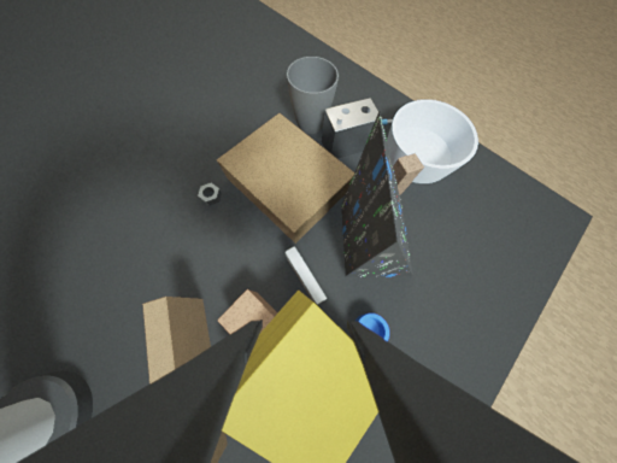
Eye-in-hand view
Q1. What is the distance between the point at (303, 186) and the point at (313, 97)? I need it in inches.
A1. 4.6

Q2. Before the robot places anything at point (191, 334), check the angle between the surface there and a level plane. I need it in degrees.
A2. 90

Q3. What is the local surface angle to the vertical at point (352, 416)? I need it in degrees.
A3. 62

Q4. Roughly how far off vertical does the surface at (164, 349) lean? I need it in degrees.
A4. 89

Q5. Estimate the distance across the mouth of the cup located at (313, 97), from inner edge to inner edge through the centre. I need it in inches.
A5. 2.5

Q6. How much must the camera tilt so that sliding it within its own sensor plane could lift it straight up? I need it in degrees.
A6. 71

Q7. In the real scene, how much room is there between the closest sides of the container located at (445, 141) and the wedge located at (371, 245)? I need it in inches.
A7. 1.8

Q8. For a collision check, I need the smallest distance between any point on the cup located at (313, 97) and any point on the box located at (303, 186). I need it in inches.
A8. 0.8

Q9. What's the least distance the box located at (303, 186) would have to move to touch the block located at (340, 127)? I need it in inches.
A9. 0.8

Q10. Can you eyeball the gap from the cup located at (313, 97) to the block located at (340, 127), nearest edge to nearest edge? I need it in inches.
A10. 0.3

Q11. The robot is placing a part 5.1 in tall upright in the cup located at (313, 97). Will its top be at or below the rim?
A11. No.

